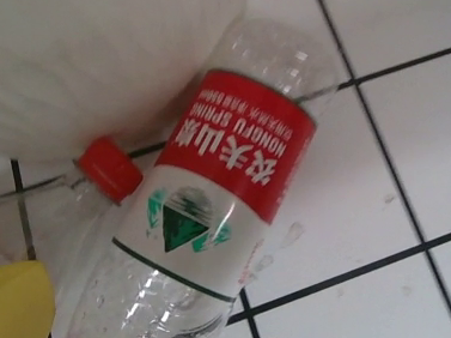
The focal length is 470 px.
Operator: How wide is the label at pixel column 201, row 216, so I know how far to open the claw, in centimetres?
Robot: 5.7 centimetres
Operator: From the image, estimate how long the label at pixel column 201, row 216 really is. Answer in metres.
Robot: 0.089 metres
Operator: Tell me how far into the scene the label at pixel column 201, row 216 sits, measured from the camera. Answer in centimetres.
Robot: 19.5 centimetres
